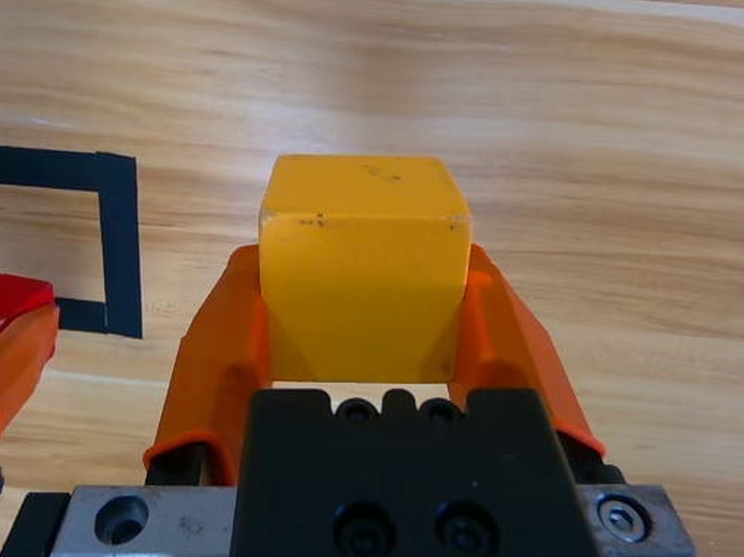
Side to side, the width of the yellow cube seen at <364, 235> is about 4.1 cm.
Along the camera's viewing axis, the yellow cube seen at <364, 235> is 11.1 cm out.
